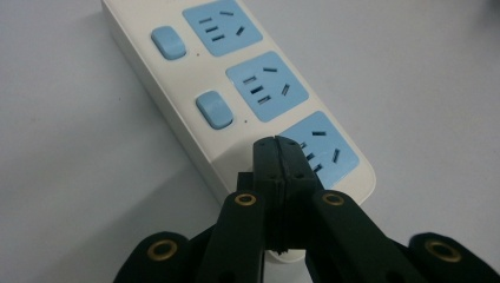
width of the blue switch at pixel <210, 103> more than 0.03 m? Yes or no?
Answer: No
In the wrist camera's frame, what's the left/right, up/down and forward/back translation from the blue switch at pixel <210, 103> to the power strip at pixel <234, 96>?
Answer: Right: 0.011 m; up: 0.004 m; forward: 0.007 m
